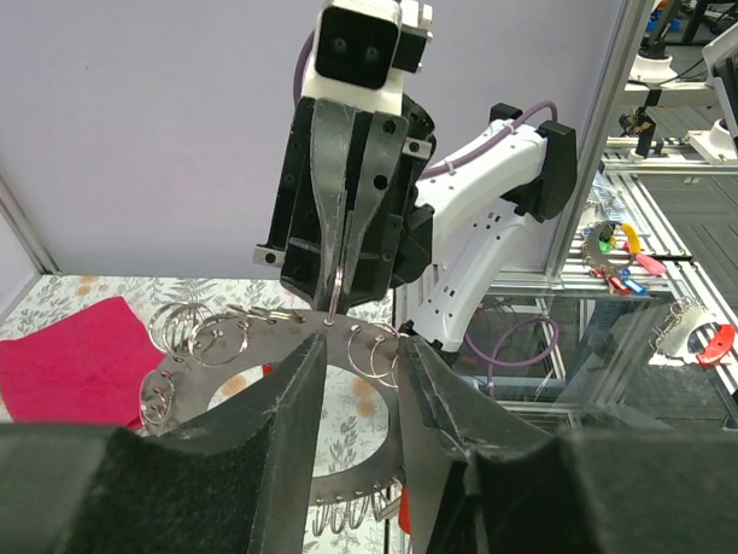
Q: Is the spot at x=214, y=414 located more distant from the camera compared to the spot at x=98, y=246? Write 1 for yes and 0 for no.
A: 0
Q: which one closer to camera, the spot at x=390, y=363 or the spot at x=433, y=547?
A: spot at x=433, y=547
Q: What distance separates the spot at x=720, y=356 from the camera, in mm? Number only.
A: 735
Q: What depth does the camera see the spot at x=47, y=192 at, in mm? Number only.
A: 864
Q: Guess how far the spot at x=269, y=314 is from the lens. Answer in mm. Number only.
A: 181
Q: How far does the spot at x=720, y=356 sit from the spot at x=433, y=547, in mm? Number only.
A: 865
